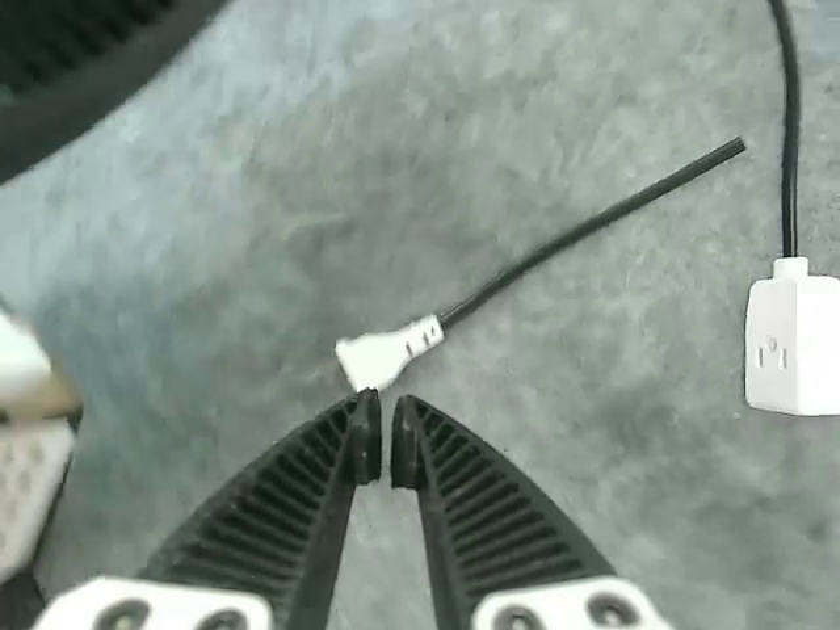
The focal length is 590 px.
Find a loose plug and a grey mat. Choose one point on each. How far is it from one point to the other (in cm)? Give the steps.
Loose plug: pixel (383, 356), depth ≈ 21.7 cm
Grey mat: pixel (551, 448), depth ≈ 23.0 cm
Gap across the image ≈ 7.4 cm
Depth gap = 23.0 - 21.7 = 1.3 cm
Total distance = √(gap across the image² + depth gap²) = √(7.4² + 1.3²) = 7.5 cm
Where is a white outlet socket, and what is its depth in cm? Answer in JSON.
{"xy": [790, 344], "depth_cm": 21.1}
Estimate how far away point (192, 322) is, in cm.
22.3
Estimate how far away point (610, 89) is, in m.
0.23
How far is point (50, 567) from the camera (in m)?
0.22
